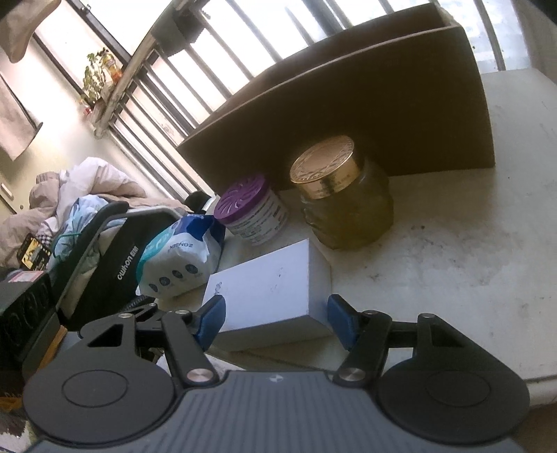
Prompt: How much farther from the viewer is the black chair seen at (115, 264) than the gold lid seen at (326, 165) (millimeters)?
Response: Approximately 337 millimeters.

Prompt: Tell me whether the brown cardboard box seen at (348, 111) is closer to the camera than the purple-lidded tub seen at (250, 215). True or false?
Response: true

Prompt: Tell me which of pixel (133, 167) and the table seen at (453, 250) sits nearer to the lens.
Response: It looks like the table seen at (453, 250) is nearer.

Prompt: In this picture, how far from the camera is pixel (259, 282) (millimeters)?
Response: It's about 156 millimeters away.

Prompt: Estimate how far from the lens pixel (458, 175) is. Answer in millimeters.
Response: I'd say 173 millimeters.

Prompt: What distance is pixel (399, 339) from the camera at (millimeters)?
Response: 82 millimeters or so.

Prompt: Can you estimate how far the black chair seen at (115, 264) is from the purple-lidded tub seen at (250, 215) (millimeters)?
Response: I get 432 millimeters.

